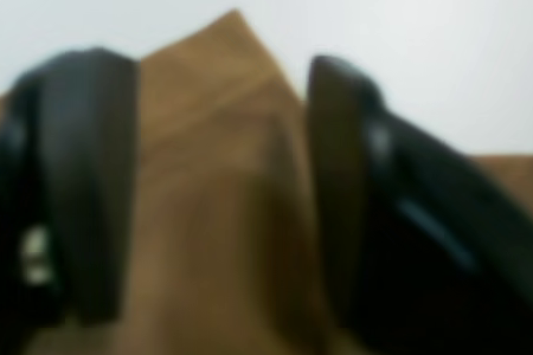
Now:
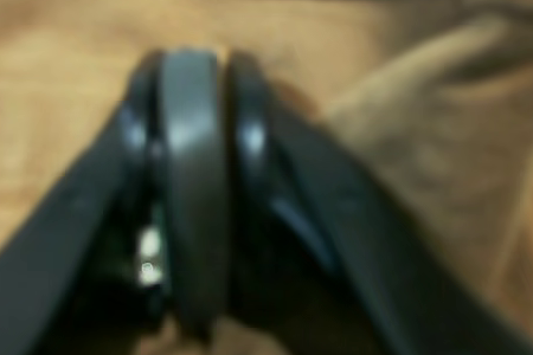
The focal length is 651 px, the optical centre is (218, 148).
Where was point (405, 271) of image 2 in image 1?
on the gripper
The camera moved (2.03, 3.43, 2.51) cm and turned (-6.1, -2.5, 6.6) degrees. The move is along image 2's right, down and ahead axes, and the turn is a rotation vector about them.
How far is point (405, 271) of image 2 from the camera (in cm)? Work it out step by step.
In image 1: it moves with the camera, so can't triangulate
Depth by eye ≈ 7.1 cm
